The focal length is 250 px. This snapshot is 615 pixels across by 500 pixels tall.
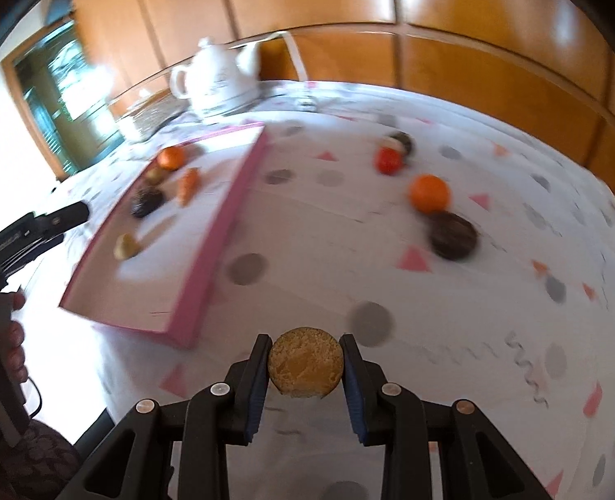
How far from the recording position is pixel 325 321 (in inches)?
6.30

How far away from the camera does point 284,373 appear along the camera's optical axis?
9.6cm

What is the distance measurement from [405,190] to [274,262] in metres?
0.147

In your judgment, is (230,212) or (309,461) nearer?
(309,461)

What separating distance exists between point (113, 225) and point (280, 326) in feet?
0.875

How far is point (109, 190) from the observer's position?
15.21 inches

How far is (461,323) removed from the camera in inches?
5.74

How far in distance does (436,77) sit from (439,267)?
365mm

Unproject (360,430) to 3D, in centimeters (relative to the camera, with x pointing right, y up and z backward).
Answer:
(1.7, -5.7, -6.5)

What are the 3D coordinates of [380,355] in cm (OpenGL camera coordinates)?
(4.5, -6.4, -14.1)

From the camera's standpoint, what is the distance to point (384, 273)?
0.179 metres

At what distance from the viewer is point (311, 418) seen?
119 mm

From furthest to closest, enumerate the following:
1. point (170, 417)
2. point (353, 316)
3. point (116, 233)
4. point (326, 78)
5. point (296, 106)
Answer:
point (326, 78)
point (296, 106)
point (116, 233)
point (353, 316)
point (170, 417)

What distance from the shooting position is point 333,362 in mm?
97

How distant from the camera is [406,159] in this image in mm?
269

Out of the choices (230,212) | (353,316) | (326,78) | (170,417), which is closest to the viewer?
(170,417)

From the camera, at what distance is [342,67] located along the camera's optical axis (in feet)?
1.312

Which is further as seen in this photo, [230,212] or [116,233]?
[116,233]

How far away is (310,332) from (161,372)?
0.125 m

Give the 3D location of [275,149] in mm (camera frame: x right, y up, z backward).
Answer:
(-42, 133, -312)

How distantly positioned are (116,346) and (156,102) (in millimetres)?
656

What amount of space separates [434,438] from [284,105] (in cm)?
51.7
